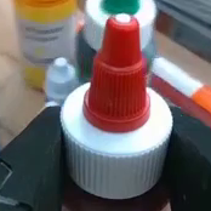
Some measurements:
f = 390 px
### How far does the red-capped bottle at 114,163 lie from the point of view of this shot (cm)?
About 8.9 centimeters.

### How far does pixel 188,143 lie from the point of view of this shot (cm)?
About 8.3 centimeters.

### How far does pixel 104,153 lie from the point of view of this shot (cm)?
About 8.8 centimeters.

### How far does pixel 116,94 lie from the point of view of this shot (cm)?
About 8.7 centimeters.

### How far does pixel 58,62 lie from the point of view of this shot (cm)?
About 19.7 centimeters.

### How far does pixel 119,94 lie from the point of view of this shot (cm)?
About 8.7 centimeters.

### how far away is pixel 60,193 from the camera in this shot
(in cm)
Looks like 9.1 centimeters.

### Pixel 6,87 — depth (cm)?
About 24.8 centimeters from the camera.

